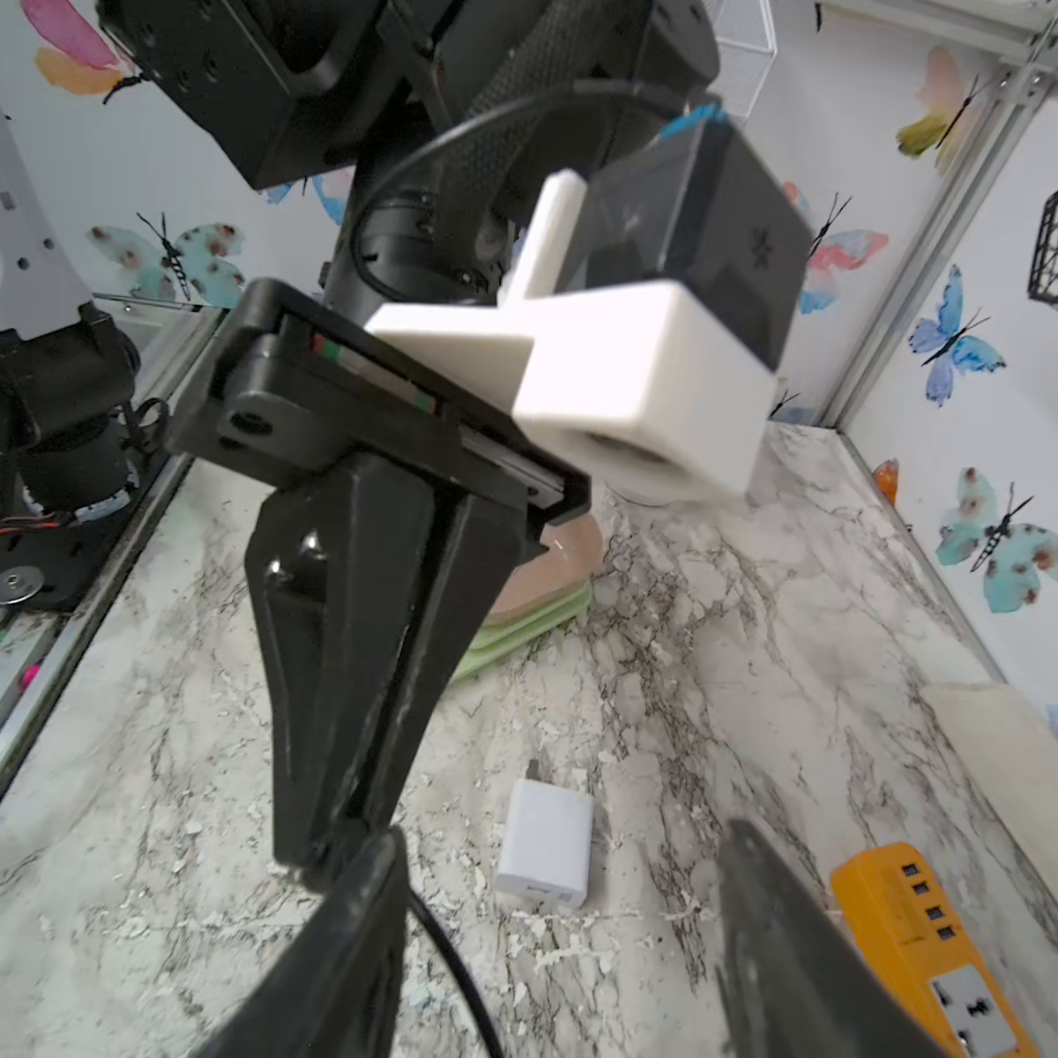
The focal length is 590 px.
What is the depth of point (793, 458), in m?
0.704
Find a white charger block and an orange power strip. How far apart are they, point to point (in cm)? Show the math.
White charger block: pixel (547, 831), depth ≈ 32.9 cm
Orange power strip: pixel (924, 960), depth ≈ 32.0 cm
Difference in the image plane ≈ 21.3 cm
Depth difference = 32.9 − 32.0 = 0.9 cm
Straight-line distance = √(difference in the image plane² + depth difference²) = √(21.3² + 0.9²) = 21.3 cm
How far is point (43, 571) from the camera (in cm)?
39.8
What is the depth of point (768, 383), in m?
0.088
